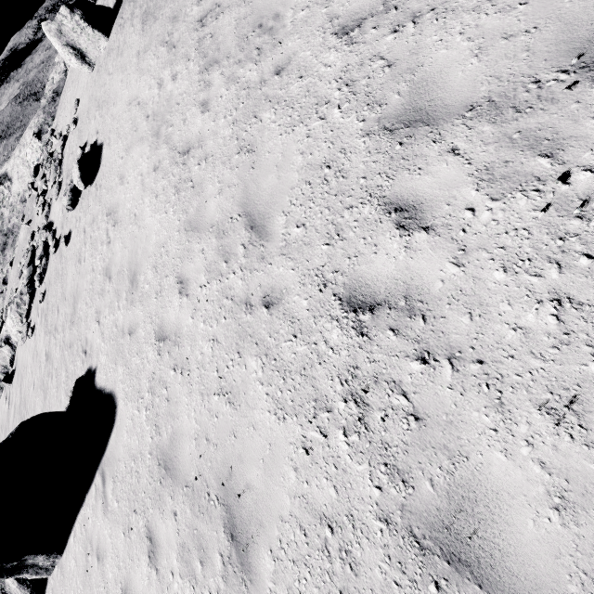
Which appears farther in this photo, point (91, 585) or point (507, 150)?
point (91, 585)

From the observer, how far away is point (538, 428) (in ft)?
7.27

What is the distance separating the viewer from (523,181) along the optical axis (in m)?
2.64

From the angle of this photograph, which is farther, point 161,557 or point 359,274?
point 161,557

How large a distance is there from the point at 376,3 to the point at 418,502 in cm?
611

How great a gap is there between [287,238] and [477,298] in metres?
2.47

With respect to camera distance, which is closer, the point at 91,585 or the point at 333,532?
the point at 333,532

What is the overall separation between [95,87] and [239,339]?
17705 mm

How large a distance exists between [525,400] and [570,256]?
1.18 m

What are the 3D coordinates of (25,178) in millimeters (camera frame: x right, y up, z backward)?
(-22980, 10017, -25141)

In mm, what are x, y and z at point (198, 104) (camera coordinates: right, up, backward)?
(-2287, 4455, -6871)

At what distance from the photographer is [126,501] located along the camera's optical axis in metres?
5.28

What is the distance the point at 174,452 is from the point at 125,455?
1.69 m

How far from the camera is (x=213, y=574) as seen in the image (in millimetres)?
3715

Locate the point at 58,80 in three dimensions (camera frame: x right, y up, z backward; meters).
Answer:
(-21.92, 19.87, -27.23)

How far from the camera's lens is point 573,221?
2.38 m

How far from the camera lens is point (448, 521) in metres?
2.39

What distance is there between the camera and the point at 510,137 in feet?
9.14

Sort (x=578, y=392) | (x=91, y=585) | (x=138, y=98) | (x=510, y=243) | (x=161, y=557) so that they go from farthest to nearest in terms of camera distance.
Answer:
(x=138, y=98) → (x=91, y=585) → (x=161, y=557) → (x=510, y=243) → (x=578, y=392)

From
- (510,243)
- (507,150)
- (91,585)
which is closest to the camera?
(510,243)

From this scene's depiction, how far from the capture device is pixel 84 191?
11758mm

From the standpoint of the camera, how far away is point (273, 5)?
5848mm

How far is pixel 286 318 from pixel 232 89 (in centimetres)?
514
